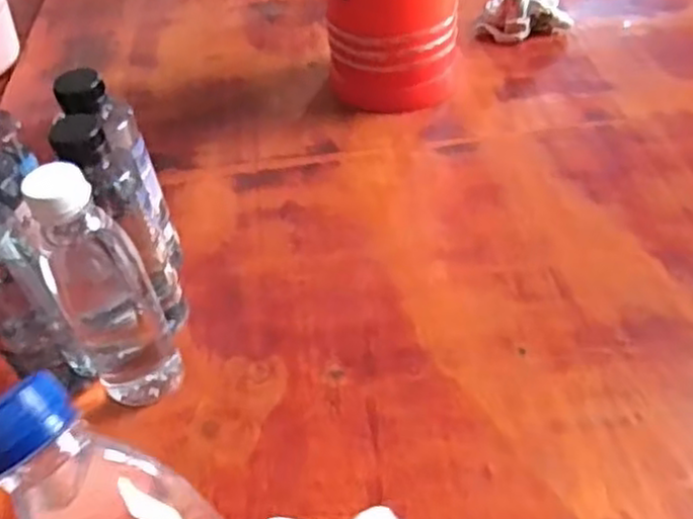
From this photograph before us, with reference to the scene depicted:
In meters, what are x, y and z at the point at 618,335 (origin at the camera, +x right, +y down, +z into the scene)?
(0.196, 0.055, 0.520)

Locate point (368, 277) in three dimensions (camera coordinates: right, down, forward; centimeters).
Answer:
(1.8, 1.5, 58.7)

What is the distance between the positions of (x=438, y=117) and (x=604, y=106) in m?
0.16

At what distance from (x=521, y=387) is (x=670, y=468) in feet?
0.34

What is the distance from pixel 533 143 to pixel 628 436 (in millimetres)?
313

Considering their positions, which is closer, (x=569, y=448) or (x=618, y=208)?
(x=569, y=448)

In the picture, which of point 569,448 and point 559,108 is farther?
point 559,108

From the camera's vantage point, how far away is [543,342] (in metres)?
0.52

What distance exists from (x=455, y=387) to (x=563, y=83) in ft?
1.30

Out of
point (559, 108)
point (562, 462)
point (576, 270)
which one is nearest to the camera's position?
point (562, 462)

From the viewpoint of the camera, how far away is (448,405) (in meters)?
0.49

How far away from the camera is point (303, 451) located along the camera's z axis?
1.571 feet

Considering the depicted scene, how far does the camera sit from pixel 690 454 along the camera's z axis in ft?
1.48

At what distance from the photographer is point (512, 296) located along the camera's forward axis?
0.55 metres

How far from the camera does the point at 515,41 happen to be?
0.81 meters

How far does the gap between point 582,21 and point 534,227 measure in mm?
352

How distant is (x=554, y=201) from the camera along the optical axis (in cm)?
62.2

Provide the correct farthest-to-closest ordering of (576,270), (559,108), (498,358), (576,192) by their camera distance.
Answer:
(559,108)
(576,192)
(576,270)
(498,358)

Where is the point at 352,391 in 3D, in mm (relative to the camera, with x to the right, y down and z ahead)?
(4, 92, 509)

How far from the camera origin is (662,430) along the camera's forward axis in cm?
46.5

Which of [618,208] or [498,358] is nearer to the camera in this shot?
[498,358]

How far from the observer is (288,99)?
76.9 centimetres

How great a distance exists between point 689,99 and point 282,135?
396 millimetres
